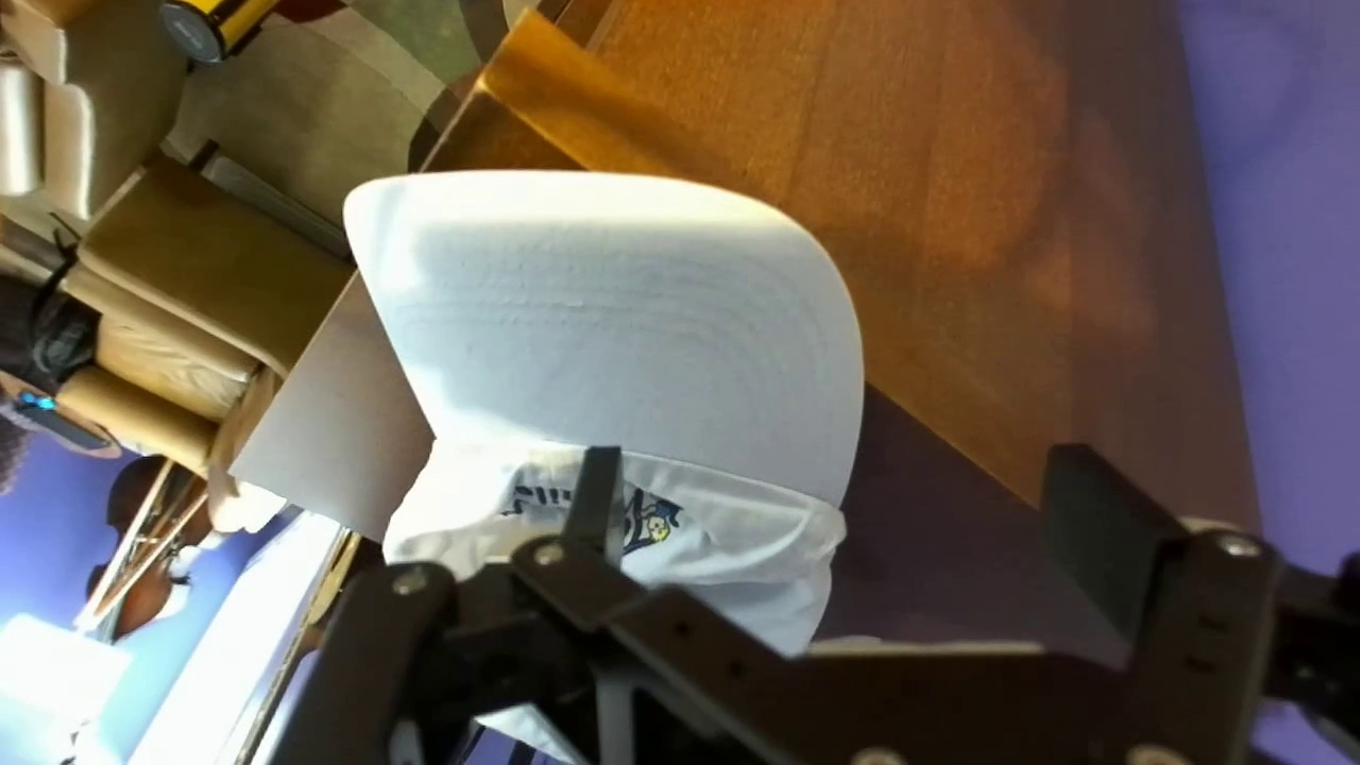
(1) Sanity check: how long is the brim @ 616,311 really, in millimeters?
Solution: 135 mm
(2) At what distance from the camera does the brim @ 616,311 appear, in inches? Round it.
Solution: 7 in
